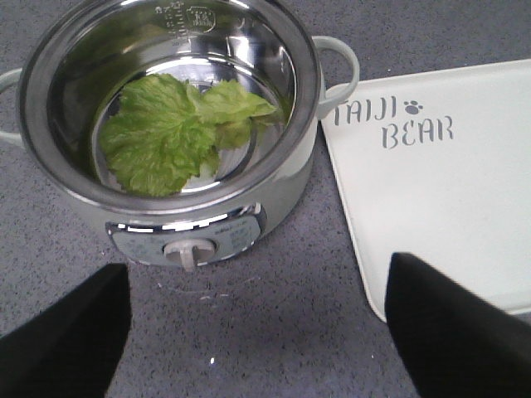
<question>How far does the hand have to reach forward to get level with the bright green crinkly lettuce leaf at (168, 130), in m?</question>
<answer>~0.272 meters.</answer>
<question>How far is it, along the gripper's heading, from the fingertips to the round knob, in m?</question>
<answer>~0.160 meters.</answer>
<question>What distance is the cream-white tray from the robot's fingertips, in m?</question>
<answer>~0.376 meters.</answer>
